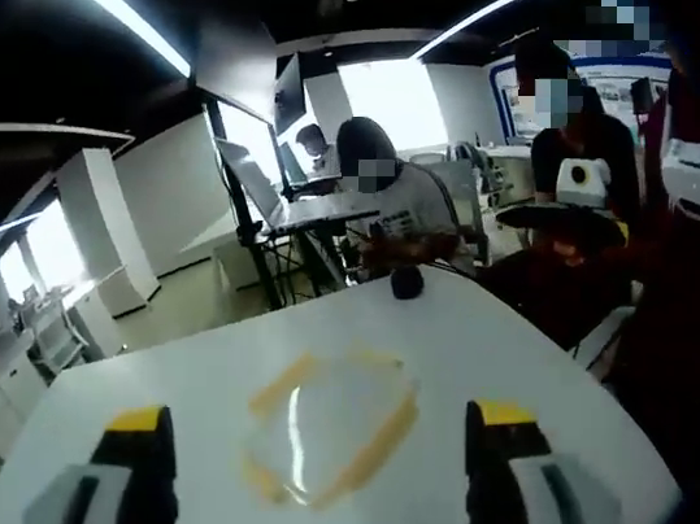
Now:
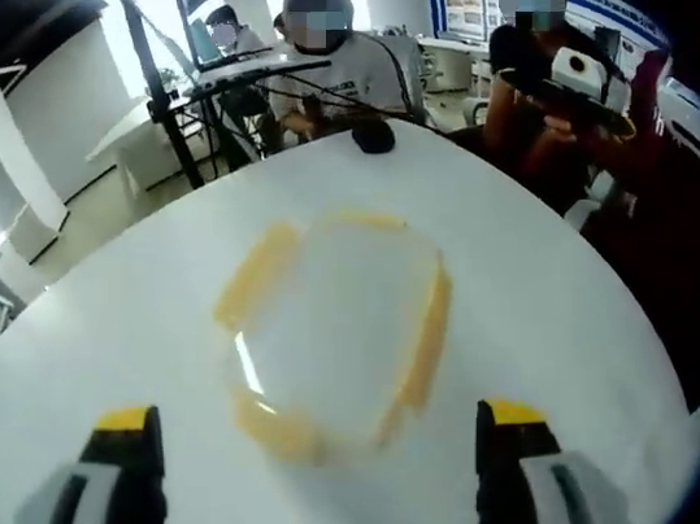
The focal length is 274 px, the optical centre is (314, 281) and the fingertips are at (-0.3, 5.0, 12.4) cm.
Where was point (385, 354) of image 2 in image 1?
[344, 451]
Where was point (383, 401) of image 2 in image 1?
[329, 480]
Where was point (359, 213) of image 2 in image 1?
[369, 354]
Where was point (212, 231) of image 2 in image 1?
[264, 351]
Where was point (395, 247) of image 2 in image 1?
[384, 382]
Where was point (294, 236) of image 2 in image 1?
[315, 365]
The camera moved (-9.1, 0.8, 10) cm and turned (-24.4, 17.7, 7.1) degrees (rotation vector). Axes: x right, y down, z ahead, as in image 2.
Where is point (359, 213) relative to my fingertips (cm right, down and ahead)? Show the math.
Match in image 1: (369, 354)
Lens distortion: small
Without the rotation = (369, 354) rotated by (24.4, -17.7, -7.1) degrees = (283, 233)
Shift in x = 283 - 359 = -76 px
Pixels from centre = 283 - 314 = -31 px
Depth = (focal length * move right - pixels from centre * move ahead) / shift = (274 * (-9.1) - (-31) * 10) / (-76) = (-2493.4 - (-310)) / (-76) = -2183.4 / (-76) = 28.7 cm
Right of the camera ≈ 4.8 cm
Down from the camera ≈ -7.3 cm
From the fingertips = (right, down, depth) - fingertips = (4.8, -7.3, 28.7) - (-0.3, 5.0, 12.4) = (5.1, -12.3, 16.3) cm
Is that point where the fingertips would close? no
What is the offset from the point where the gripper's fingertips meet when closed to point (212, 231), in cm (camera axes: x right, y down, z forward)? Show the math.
Match in image 1: (264, 351)
Lens distortion: too large to triangulate
Estimated depth ≈ 32.0 cm
Right of the camera ≈ -12.7 cm
Down from the camera ≈ -6.2 cm
From the fingertips = (right, down, depth) - fingertips = (-12.7, -6.2, 32.0) - (-0.3, 5.0, 12.4) = (-12.4, -11.2, 19.6) cm
Is that point where the fingertips would close? no
